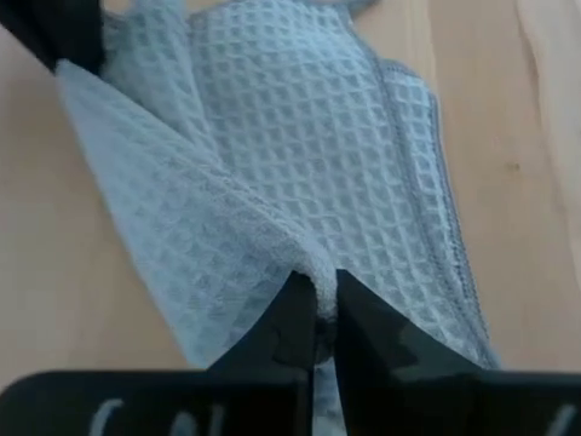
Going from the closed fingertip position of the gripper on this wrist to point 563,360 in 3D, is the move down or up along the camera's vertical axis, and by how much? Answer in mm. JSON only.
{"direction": "down", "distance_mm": 32}

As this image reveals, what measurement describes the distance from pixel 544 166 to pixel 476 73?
51 millimetres

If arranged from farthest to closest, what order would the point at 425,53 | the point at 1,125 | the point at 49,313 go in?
the point at 425,53
the point at 1,125
the point at 49,313

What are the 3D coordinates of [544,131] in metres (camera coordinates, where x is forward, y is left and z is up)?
(0.171, -0.110, 0.038)

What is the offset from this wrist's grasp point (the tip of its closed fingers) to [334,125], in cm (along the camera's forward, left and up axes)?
(3.5, -0.6, 5.3)

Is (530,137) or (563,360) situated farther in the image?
(530,137)

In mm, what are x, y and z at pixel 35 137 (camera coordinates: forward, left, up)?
(151, 99, 31)

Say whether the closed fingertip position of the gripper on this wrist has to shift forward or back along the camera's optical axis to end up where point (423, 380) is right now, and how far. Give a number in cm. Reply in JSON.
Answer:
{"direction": "back", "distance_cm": 5.8}

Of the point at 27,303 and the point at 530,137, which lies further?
the point at 530,137

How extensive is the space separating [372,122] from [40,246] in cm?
12.7

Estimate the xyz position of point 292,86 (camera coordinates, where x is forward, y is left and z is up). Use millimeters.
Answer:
(147, -1, 49)

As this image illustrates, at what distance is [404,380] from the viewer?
0.056 meters

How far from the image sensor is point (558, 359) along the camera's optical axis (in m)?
0.141

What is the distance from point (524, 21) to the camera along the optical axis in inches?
7.49

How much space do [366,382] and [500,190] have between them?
0.119 metres

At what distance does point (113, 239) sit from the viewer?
0.462 feet

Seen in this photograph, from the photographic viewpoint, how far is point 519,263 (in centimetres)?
15.1

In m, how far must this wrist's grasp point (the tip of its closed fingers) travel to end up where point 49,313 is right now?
0.095

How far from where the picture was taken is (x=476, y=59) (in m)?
0.180

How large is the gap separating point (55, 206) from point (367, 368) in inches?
4.98

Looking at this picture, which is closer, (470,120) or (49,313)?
(49,313)

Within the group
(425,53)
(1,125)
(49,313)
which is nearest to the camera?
(49,313)

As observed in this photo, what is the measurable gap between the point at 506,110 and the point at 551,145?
0.024 m

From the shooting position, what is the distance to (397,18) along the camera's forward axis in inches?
7.26

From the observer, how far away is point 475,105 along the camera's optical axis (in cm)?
17.2

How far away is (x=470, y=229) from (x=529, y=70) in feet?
0.285

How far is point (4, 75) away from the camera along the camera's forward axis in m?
0.158
